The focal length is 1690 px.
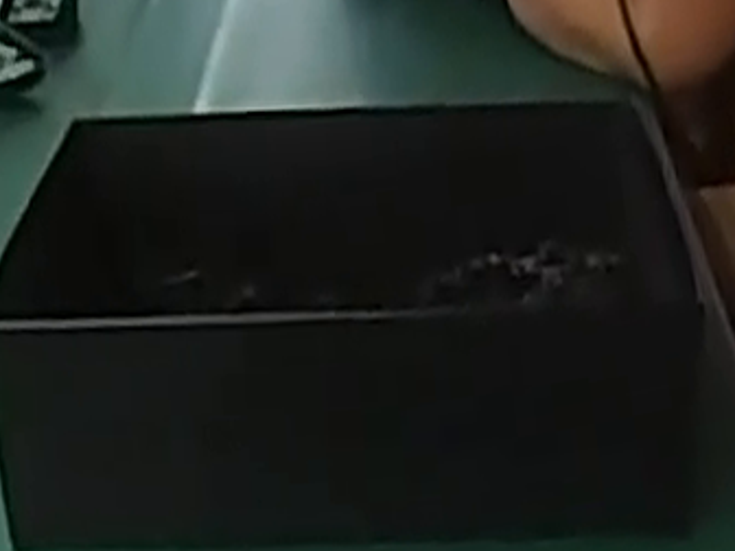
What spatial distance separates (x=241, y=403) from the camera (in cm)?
54.4

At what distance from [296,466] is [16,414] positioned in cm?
9.3

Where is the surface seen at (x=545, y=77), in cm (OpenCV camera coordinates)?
(10.1, -11.2, 96.8)

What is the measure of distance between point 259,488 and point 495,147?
0.609ft

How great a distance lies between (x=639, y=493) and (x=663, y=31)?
0.38 metres

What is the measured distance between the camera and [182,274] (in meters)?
0.69

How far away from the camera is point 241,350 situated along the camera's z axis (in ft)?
1.74

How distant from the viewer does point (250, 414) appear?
1.789ft

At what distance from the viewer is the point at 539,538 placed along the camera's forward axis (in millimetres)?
565

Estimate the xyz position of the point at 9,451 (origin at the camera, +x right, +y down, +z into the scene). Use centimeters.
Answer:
(-11.7, 5.8, 55.2)

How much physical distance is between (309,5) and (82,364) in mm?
529

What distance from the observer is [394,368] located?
0.54m

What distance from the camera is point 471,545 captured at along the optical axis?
0.57m

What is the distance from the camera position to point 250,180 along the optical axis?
672 millimetres

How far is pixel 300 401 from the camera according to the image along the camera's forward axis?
0.54m

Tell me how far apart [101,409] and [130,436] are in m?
0.01

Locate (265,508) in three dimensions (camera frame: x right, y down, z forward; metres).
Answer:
(-0.034, 0.078, 0.565)
